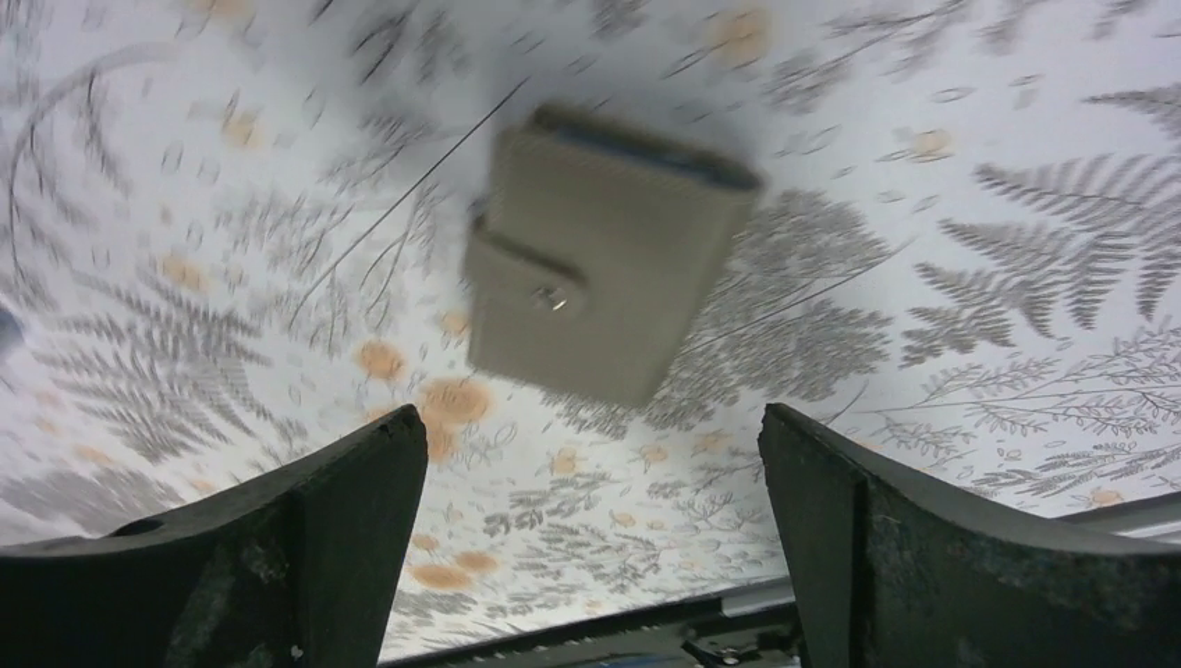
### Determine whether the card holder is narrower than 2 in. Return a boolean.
False

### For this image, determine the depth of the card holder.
7.0 in.

